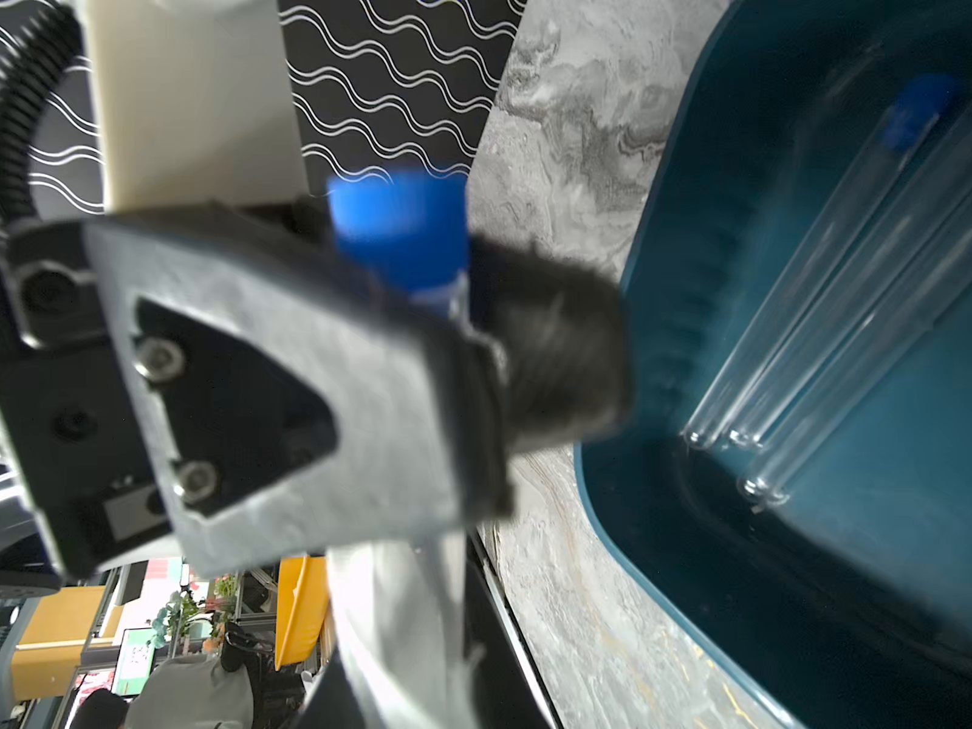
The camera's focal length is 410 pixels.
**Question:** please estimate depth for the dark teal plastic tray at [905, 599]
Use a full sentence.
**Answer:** The scene depth at the dark teal plastic tray at [905, 599] is 14.5 cm.

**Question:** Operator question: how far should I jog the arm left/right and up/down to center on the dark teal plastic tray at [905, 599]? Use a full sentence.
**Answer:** The in-plane displacement between the gripper axis and the dark teal plastic tray at [905, 599] amounts to 16.8 cm right and 4.9 cm down.

